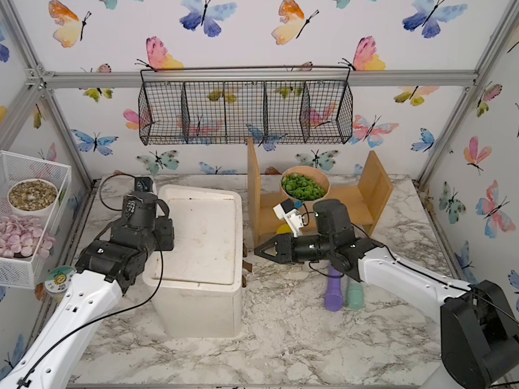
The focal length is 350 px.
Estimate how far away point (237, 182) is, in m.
1.24
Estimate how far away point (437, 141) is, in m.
1.14
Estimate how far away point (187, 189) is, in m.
0.84
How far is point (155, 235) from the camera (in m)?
0.65
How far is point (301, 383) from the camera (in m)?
0.82
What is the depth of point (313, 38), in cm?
90.4
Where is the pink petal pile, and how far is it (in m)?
(12, 235), 0.636 m
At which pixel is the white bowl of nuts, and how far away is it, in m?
(30, 196), 0.736 m
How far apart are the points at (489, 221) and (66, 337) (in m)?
1.03
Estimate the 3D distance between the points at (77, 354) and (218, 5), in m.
0.80
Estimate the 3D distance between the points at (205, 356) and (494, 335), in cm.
60.2
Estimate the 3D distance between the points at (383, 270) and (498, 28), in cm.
72.6
